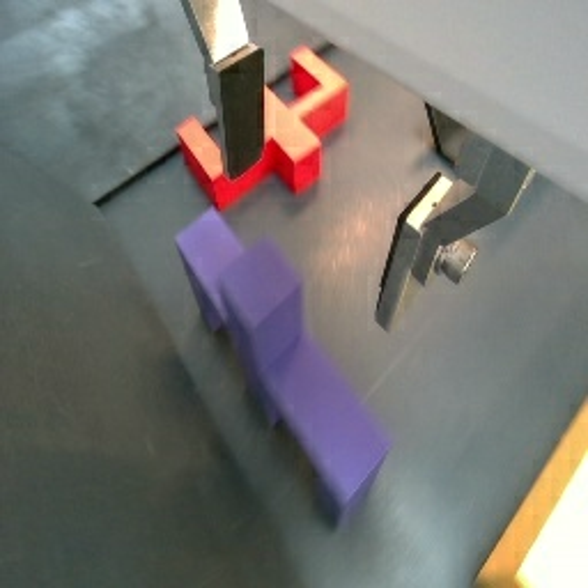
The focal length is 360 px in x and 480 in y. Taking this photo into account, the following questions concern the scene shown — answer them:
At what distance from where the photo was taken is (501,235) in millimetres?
300

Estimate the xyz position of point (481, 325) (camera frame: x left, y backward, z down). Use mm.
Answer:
(-145, -267, 16)

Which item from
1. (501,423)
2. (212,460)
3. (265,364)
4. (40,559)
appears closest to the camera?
(40,559)

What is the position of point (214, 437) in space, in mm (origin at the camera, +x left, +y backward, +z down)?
(46, -231, 68)

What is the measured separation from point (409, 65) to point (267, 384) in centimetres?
14.3

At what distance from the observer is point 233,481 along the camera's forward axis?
8.51 inches

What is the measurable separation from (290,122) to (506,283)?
0.685 ft

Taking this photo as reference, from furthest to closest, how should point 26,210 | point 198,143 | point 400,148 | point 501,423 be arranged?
point 400,148 > point 198,143 > point 26,210 > point 501,423

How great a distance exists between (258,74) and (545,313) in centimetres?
25.0

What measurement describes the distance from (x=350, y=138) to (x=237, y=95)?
0.762 feet

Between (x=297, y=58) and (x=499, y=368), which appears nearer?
(x=499, y=368)

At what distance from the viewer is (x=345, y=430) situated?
173 mm

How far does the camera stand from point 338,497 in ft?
0.532

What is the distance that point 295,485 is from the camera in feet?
0.746

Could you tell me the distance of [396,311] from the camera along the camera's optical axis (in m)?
0.130

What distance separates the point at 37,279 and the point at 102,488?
0.121 meters

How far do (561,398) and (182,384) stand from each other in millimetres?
257

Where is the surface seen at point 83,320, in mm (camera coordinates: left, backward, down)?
(129, -227, 11)

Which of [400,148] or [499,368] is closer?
[499,368]

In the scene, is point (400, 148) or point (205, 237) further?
point (400, 148)

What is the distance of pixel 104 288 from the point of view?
0.260m

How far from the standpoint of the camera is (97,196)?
0.336 m

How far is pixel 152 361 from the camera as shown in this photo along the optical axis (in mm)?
240
